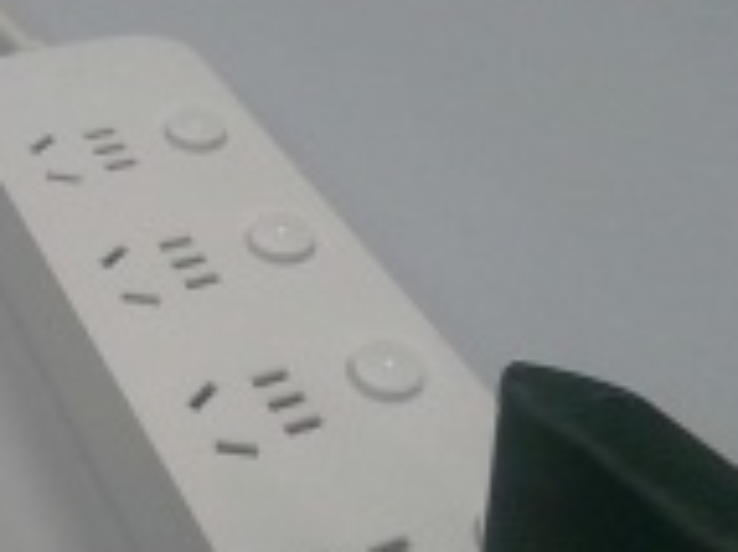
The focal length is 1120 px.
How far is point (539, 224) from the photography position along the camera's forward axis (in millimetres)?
320

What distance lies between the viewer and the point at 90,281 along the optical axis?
21.8 centimetres

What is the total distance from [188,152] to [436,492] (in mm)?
103

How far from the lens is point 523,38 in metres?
0.395

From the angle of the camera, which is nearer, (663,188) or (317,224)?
(317,224)

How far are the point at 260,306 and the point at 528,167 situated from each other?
138 millimetres

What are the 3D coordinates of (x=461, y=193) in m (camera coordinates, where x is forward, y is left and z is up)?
(0.324, -0.023, 0.022)

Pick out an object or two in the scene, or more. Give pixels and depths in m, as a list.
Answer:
- strip (250, 399): 0.204 m

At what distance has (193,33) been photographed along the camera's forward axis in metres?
0.359

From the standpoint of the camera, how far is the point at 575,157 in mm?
348

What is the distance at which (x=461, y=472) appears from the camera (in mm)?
202

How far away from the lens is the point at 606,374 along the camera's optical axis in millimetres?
282

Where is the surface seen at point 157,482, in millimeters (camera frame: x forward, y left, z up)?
(194, 37, -36)

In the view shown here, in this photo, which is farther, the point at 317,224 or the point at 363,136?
the point at 363,136

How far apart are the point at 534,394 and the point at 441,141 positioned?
0.245 m

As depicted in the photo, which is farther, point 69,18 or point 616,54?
point 616,54

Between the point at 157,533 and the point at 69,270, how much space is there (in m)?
0.057

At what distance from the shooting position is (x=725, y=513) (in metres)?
0.082
